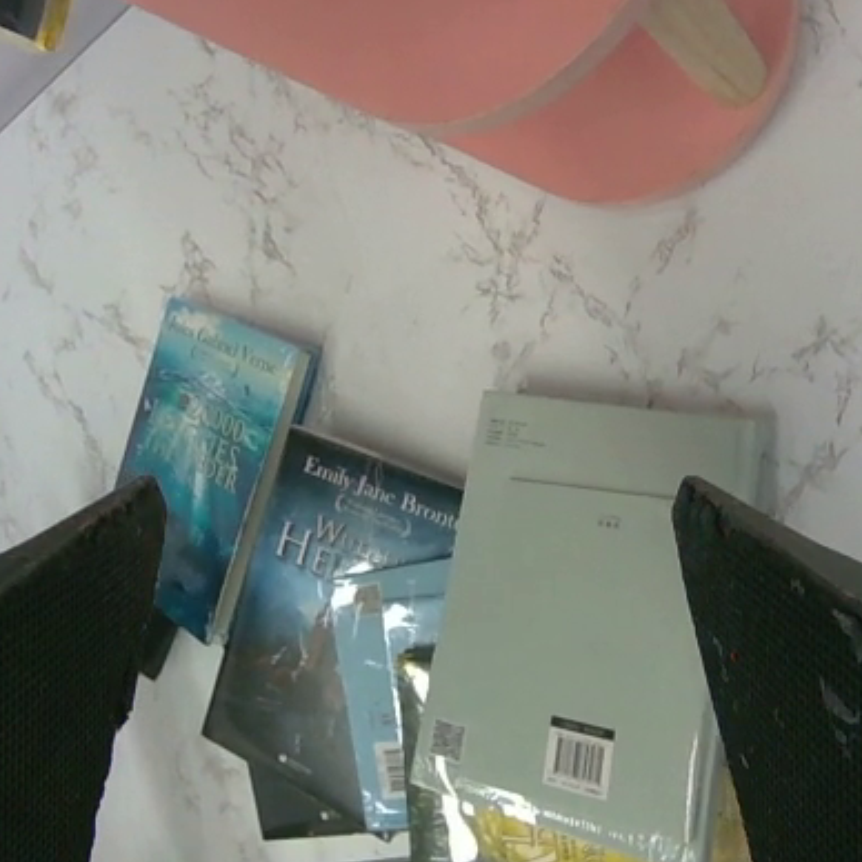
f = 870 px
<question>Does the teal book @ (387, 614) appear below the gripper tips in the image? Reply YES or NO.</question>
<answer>YES</answer>
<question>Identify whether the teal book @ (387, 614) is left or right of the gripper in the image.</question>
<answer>left</answer>
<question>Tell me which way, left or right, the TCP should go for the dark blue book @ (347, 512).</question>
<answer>left</answer>
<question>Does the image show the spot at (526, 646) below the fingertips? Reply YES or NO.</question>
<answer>YES</answer>
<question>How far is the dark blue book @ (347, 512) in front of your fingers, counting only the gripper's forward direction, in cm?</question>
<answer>20.8 centimeters</answer>
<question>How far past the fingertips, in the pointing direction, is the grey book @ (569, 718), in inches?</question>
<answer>2.6 inches</answer>
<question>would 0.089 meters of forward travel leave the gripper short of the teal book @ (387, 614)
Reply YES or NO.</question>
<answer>YES</answer>
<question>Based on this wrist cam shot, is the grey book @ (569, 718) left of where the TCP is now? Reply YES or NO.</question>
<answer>NO</answer>
